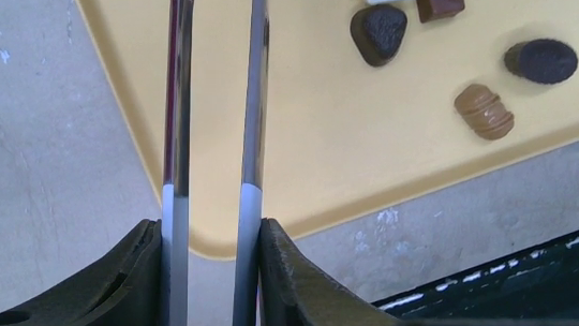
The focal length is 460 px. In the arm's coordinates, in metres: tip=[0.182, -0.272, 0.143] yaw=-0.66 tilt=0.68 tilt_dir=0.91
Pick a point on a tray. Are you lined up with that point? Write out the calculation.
Tray: pixel (372, 144)
Going straight down, the gripper lands at: (221, 161)
Offset right in the image: about 0.090 m
Offset up in the image: about 0.011 m
Image right, in the arm's axes = (cos(yaw), sin(yaw)) = (cos(-0.66), sin(-0.66)) = (0.790, -0.613)
Image up, in the arm's axes = (-sin(yaw), cos(yaw)) = (0.613, 0.790)
Move = offset right * image right + offset up * image up = 0.090 * (0.790, -0.613) + 0.011 * (0.613, 0.790) = (0.078, -0.046) m
Goal = tip + move = (0.182, -0.272) + (0.078, -0.046) = (0.260, -0.318) m
Distance to move = sqrt(0.078^2 + (-0.046)^2) = 0.091 m
Lined up (within 0.02 m)? 0.091 >= 0.02, so no
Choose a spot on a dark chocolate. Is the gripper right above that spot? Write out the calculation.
Dark chocolate: pixel (379, 20)
Going straight down, the gripper lands at: (221, 161)
Offset right in the image: about 0.083 m
Offset up in the image: about 0.080 m
Image right, in the arm's axes = (cos(yaw), sin(yaw)) = (cos(-0.66), sin(-0.66)) = (0.790, -0.613)
Image up, in the arm's axes = (-sin(yaw), cos(yaw)) = (0.613, 0.790)
Move = offset right * image right + offset up * image up = 0.083 * (0.790, -0.613) + 0.080 * (0.613, 0.790) = (0.115, 0.012) m
Goal = tip + move = (0.182, -0.272) + (0.115, 0.012) = (0.297, -0.260) m
Distance to move = sqrt(0.115^2 + 0.012^2) = 0.116 m
Lined up (within 0.02 m)? 0.116 >= 0.02, so no
